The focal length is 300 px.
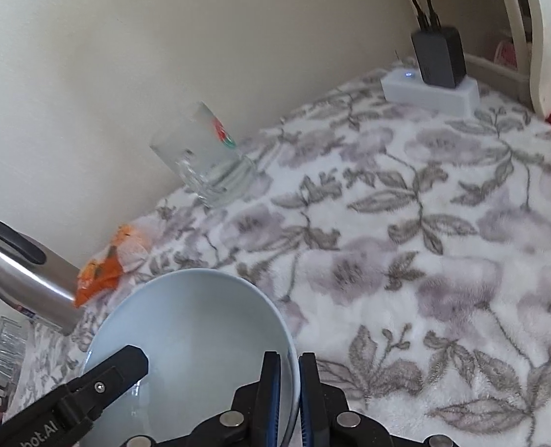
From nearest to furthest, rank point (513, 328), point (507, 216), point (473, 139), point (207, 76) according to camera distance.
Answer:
point (513, 328) → point (507, 216) → point (473, 139) → point (207, 76)

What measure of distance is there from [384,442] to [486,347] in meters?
0.131

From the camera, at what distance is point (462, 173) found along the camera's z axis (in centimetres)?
22.6

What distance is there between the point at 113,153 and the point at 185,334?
0.432 metres

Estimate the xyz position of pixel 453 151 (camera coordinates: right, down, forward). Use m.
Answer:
(0.166, -0.076, 0.246)

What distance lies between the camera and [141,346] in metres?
0.144

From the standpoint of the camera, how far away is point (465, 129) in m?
0.257

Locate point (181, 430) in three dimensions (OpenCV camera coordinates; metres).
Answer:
(-0.051, 0.106, 0.125)

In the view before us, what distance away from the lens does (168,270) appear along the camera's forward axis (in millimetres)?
349

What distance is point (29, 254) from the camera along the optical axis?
0.335 m

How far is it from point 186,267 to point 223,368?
0.215 meters

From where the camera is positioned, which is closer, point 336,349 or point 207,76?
point 336,349

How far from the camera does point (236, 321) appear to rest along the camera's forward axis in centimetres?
13.6

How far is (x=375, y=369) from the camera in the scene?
0.166 meters

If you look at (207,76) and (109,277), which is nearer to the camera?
(109,277)

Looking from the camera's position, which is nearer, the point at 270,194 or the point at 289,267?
the point at 289,267

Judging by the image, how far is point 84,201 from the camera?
49.1cm

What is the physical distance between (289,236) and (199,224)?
0.147 metres

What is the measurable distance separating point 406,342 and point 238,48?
0.449m

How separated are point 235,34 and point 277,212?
0.305 meters

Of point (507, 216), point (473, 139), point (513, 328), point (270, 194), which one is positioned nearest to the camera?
point (513, 328)

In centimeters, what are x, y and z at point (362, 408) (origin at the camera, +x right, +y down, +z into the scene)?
(5.4, 11.3, 15.5)

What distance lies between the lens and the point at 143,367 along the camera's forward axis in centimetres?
13.4
